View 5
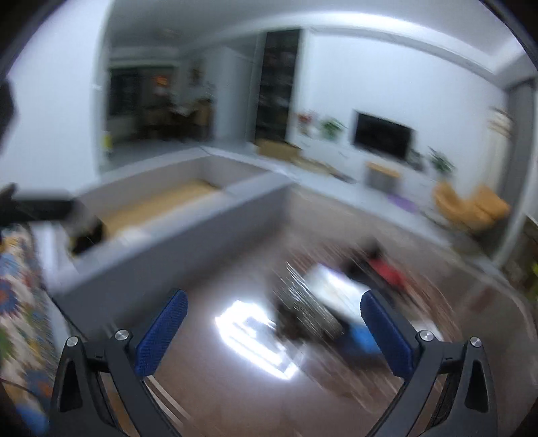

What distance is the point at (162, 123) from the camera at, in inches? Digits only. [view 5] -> 144.9
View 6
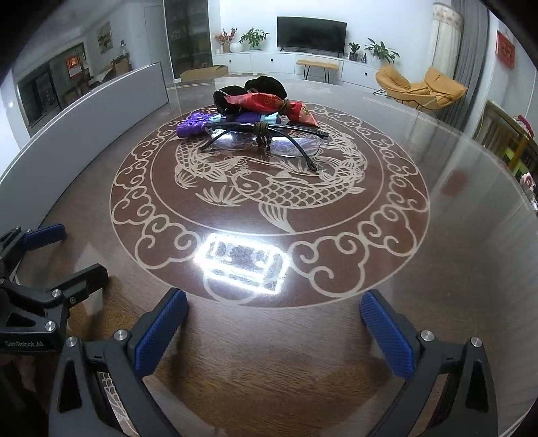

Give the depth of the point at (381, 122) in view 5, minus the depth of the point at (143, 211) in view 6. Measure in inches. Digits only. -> 84.7
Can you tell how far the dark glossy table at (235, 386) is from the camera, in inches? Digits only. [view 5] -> 7.0
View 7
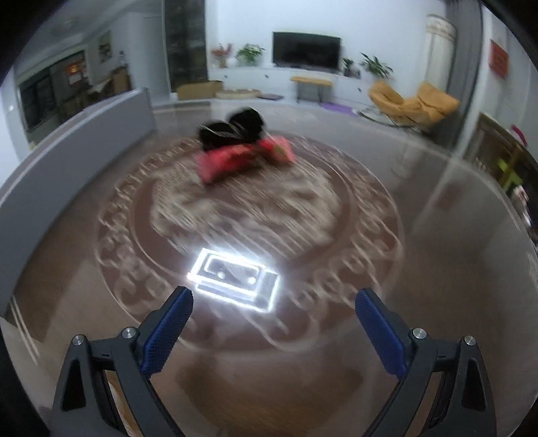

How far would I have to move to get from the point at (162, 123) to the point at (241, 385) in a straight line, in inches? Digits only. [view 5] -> 195.6
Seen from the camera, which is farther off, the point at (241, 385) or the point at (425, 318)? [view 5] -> point at (425, 318)
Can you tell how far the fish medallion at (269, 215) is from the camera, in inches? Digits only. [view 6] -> 5.7
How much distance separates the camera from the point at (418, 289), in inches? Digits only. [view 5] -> 12.7
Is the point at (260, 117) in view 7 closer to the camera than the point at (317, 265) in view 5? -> Yes
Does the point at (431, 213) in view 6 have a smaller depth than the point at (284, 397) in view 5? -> Yes
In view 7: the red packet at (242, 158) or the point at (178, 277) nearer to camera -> point at (178, 277)
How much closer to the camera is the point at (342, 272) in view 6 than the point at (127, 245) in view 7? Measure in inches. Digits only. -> 1.6
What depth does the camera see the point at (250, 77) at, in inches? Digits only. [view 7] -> 90.6
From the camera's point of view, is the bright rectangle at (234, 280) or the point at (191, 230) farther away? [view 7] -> point at (191, 230)
